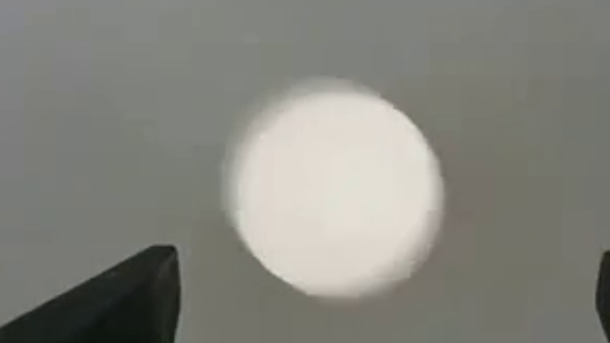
Q1. Depth reading at the spot at [379, 1], in cm?
A1. 21.2

Q2. What's nearer the camera in this picture, the cap at [335, 186] or the spot at [545, 137]?
A2. cap at [335, 186]

Q3. Judge whether the spot at [108, 184] lies more than 9 cm away from the camera. True or false?
A3. true

Q4. Can you measure the cap at [335, 186] to the spot at [604, 131], in cm?
A4. 11.7

Q5. Find the distance between the spot at [38, 152] and the camera. Measure in cm.
A5. 20.7

Q6. Is the spot at [598, 81] more distant from the camera than 10 cm? True or false?
A6. true

Q7. From where this photo was taken, how far away is the spot at [13, 289], in cm?
A7. 20.9

